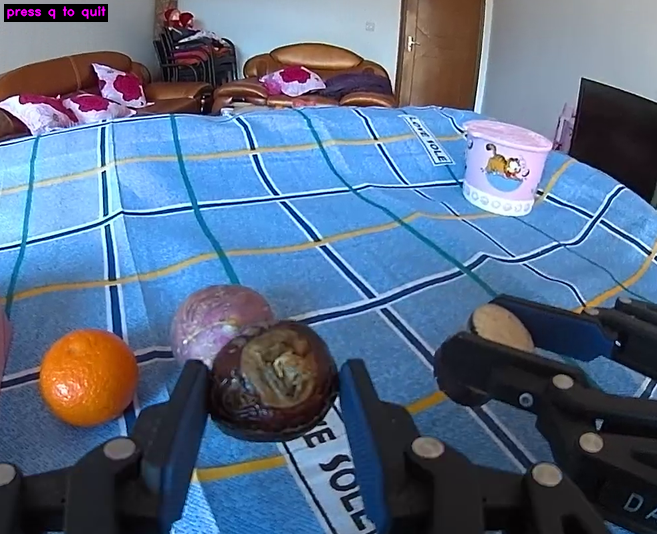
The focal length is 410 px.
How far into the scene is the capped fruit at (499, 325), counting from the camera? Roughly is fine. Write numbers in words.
fifteen centimetres
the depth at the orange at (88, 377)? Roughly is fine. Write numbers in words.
fourteen centimetres
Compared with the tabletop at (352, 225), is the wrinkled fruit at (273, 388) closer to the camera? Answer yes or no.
yes
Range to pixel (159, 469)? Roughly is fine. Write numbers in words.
seven centimetres
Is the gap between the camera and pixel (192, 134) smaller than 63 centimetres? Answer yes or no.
yes
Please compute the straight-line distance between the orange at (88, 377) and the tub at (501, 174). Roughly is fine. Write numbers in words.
forty centimetres
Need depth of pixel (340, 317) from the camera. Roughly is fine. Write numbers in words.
twenty-four centimetres
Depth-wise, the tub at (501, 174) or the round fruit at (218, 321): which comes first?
the round fruit
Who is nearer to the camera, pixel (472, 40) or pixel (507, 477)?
pixel (507, 477)
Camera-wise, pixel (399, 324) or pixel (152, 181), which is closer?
pixel (399, 324)
